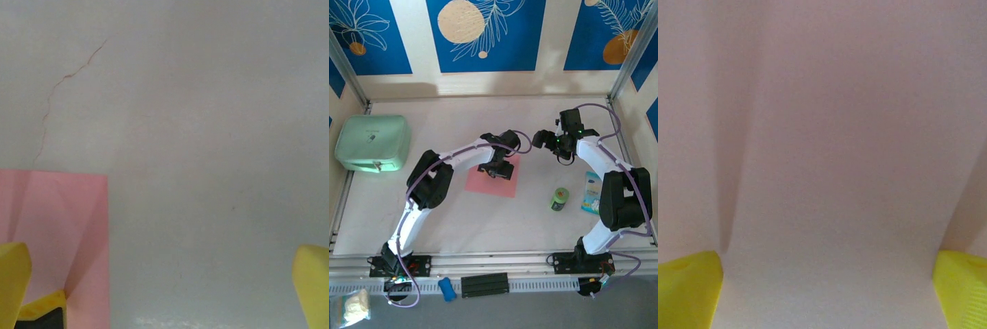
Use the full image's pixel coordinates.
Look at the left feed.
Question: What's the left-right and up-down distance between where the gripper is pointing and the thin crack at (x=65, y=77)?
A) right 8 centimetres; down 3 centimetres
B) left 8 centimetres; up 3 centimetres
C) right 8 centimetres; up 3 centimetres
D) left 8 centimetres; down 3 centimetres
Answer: B

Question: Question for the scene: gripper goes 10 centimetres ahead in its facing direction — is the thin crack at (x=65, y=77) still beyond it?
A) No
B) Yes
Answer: B

